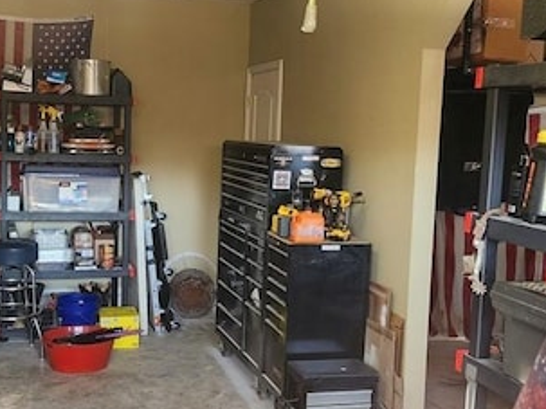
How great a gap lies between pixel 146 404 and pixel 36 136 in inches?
84.8

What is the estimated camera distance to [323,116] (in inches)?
179

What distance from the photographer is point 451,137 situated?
18.1 ft

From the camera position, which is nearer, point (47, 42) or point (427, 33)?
point (427, 33)

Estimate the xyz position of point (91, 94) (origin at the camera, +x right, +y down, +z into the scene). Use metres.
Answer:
(-1.27, -0.76, 5.10)

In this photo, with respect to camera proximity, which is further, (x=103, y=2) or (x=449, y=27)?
(x=103, y=2)

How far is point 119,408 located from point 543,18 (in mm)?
2966

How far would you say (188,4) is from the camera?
583 cm

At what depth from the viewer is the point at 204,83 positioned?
5.98 meters

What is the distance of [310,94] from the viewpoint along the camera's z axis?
15.6 feet

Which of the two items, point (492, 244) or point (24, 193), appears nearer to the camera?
point (492, 244)

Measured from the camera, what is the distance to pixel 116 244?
543cm

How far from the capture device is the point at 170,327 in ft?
18.2

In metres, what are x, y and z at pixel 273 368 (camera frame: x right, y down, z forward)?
(-0.01, 0.90, 4.08)

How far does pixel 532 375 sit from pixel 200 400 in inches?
131

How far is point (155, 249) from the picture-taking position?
18.2ft

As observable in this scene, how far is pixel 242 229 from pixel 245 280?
0.32m

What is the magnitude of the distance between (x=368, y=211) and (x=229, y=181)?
4.02ft

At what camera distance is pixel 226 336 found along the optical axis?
5012 mm

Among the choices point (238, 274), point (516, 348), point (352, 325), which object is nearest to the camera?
point (516, 348)

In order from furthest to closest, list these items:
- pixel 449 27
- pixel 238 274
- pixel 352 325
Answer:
pixel 238 274
pixel 352 325
pixel 449 27

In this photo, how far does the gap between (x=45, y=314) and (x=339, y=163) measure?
2475 millimetres

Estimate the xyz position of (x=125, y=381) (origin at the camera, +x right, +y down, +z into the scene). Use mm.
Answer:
(-898, 1071, 4426)
